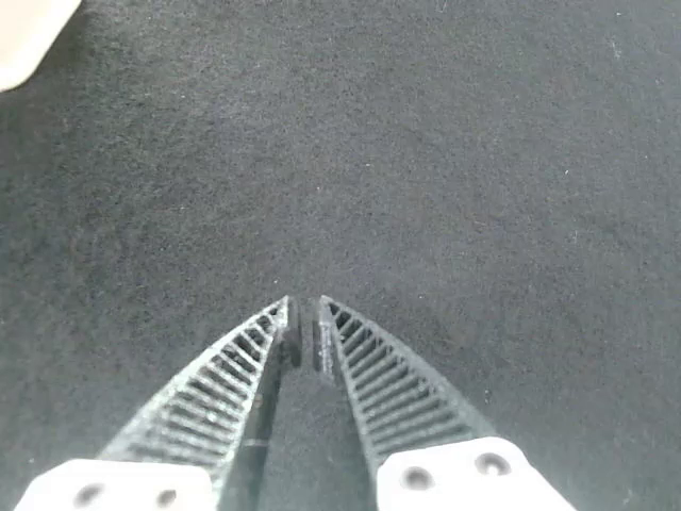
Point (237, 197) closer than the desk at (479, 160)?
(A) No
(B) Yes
(B) Yes
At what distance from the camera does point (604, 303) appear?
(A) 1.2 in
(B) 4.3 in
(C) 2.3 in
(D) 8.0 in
(D) 8.0 in
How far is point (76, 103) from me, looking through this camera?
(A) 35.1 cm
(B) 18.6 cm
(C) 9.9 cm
(B) 18.6 cm
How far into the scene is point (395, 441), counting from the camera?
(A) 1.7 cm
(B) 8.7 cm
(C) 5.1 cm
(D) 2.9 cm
(B) 8.7 cm
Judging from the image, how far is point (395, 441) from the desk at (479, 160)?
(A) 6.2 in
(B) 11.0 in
(A) 6.2 in
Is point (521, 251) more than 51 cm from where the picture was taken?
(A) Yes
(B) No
(B) No
